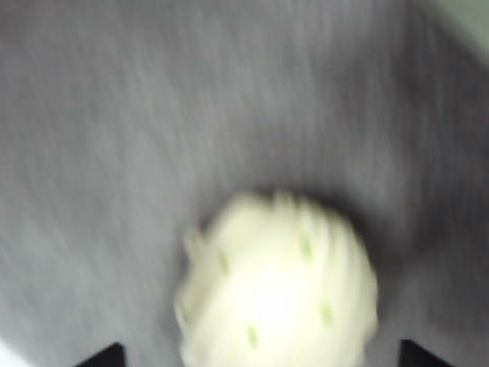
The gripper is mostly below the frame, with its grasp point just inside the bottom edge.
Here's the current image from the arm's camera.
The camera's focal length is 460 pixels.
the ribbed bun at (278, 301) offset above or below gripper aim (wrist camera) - Up 0.017 m
